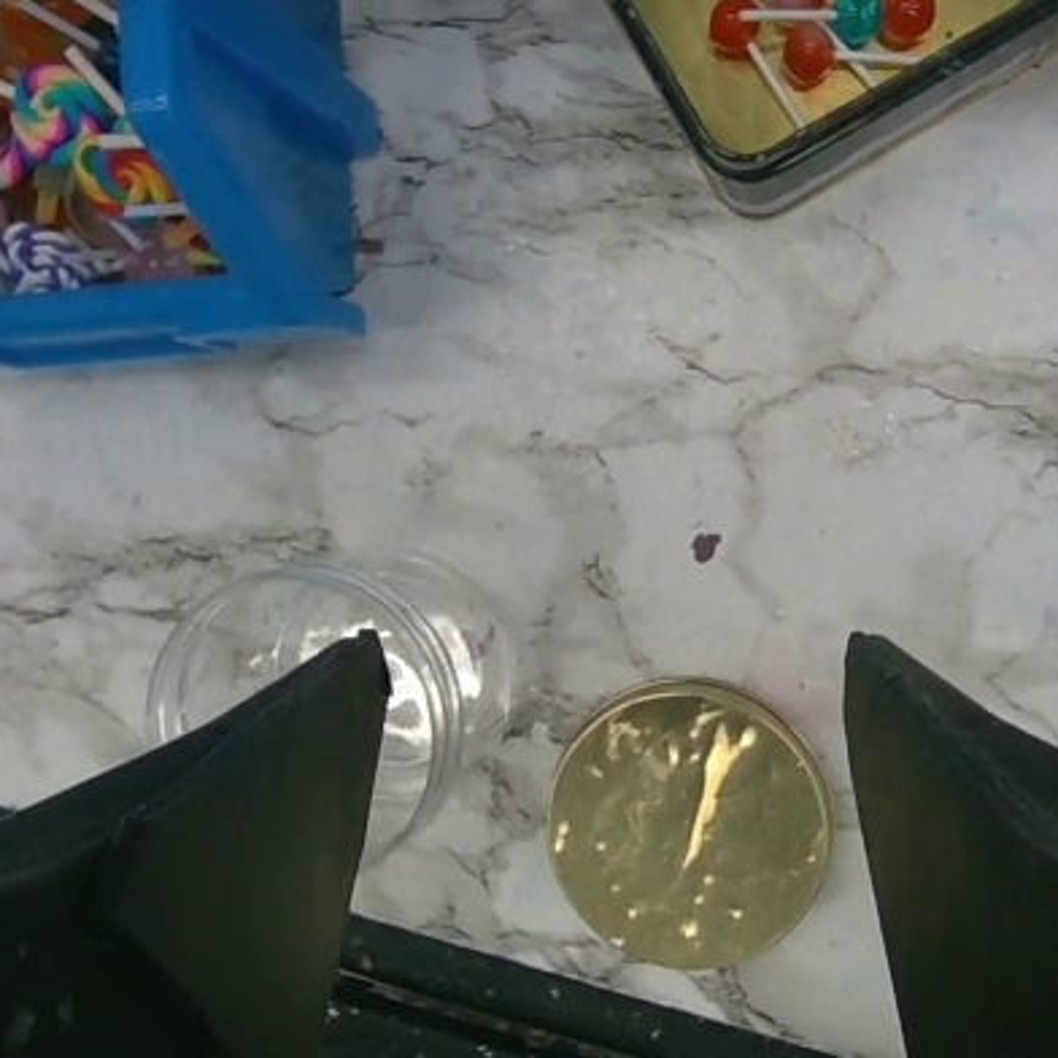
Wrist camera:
Edge to edge, how wide is the gold lid near <692, 816>? Answer in cm.
8.3 cm
